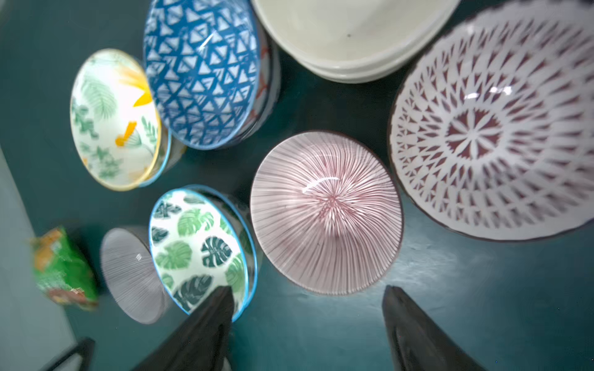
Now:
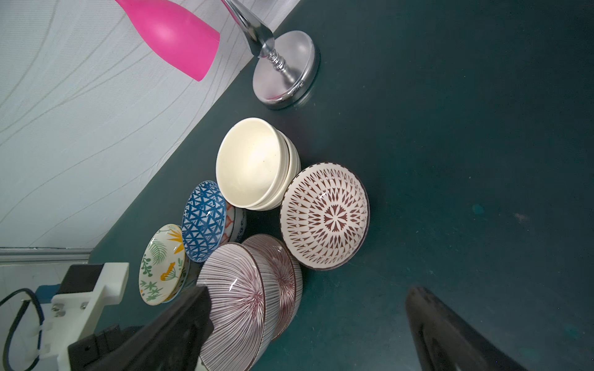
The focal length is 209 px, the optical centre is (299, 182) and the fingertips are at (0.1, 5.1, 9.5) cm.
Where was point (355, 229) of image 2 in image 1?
[515, 169]
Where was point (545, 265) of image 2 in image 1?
out of view
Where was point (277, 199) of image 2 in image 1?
[389, 68]
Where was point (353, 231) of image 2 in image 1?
[510, 172]
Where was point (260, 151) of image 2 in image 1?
out of view
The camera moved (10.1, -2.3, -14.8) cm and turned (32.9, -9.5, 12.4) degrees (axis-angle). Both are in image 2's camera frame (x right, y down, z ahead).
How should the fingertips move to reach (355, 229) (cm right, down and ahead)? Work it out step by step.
In image 1: (515, 169)
Lens distortion: small
Corrected for the turn = (515, 169) rotated by (-32.9, 9.5, -12.4) degrees = (628, 240)
Parallax in x = 628 − 355 = 273 px
Pixels from centre = 628 − 299 = 329 px
Depth = (focal length × move right − pixels from centre × move ahead) / parallax = (209 × 10.1 − 329 × (-14.8)) / 273 = (2110.9 − (-4869.2)) / 273 = 6980.1 / 273 = 25.6 cm
Right of the camera ≈ 6.8 cm
Down from the camera ≈ 5.4 cm
From the fingertips = (right, down, depth) − fingertips = (6.8, 5.4, 25.6) − (0.1, 5.1, 9.5) = (6.7, 0.3, 16.1) cm
Between the fingers? no
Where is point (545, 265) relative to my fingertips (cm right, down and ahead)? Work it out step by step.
In image 1: out of view, so can't triangulate
Depth by eye ≈ 18.3 cm
Right of the camera ≈ 21.7 cm
Down from the camera ≈ 6.9 cm
From the fingertips = (right, down, depth) − fingertips = (21.7, 6.9, 18.3) − (0.1, 5.1, 9.5) = (21.6, 1.8, 8.8) cm
Between the fingers? no
